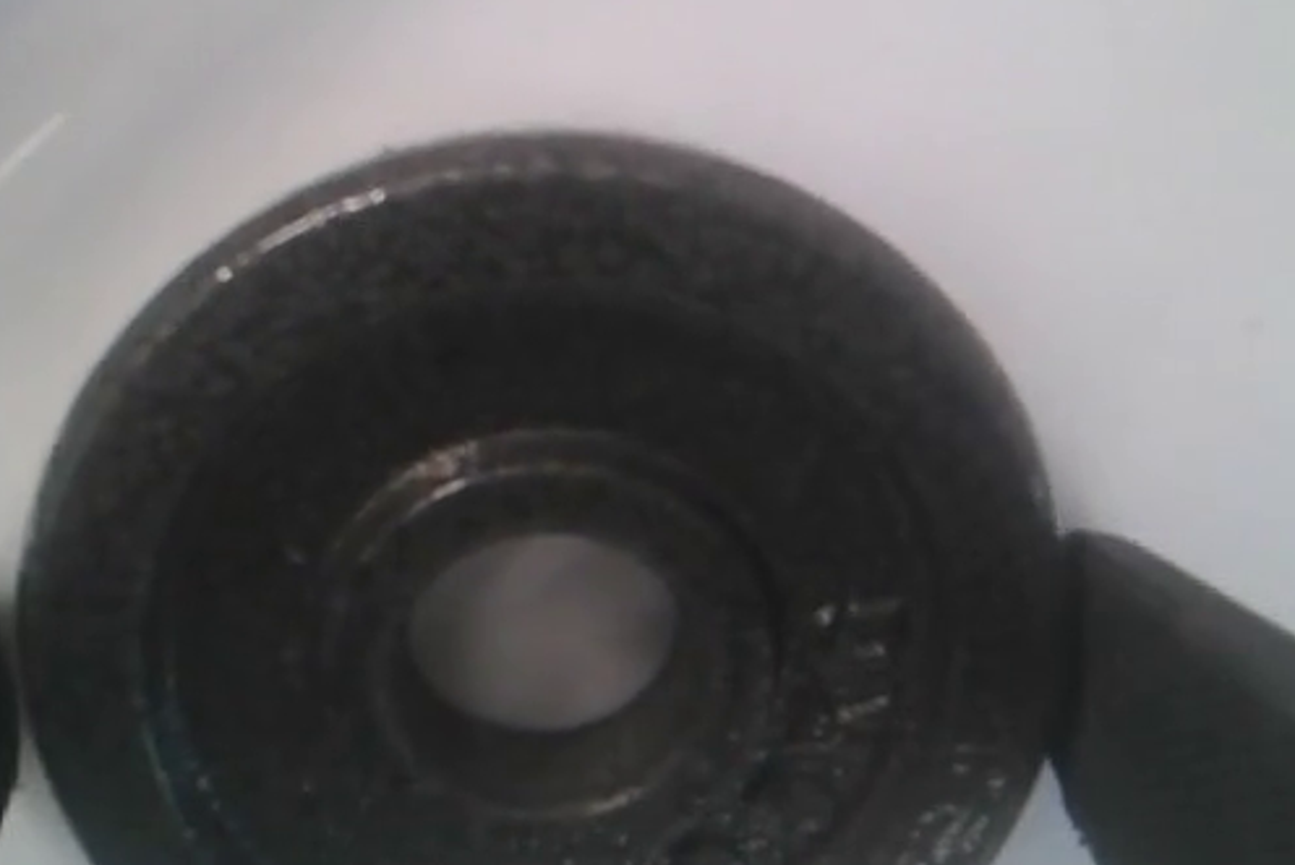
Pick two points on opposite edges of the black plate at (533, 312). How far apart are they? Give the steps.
Physical size ≈ 8.7 cm
Opposite edges: (19, 603), (1061, 603)
Apparent size = 1061 - 19 = 1042 px
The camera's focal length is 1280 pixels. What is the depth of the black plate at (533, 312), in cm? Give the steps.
Distance = focal length · physical size / apparent size = 1280 · 8.7 / 1042 = 10.7 cm
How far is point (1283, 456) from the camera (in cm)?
12.1
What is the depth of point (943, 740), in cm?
11.1
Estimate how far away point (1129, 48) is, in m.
0.111
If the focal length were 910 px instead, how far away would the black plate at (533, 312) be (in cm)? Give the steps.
Distance = focal length · physical size / apparent size = 910 · 8.7 / 1042 = 7.6 cm
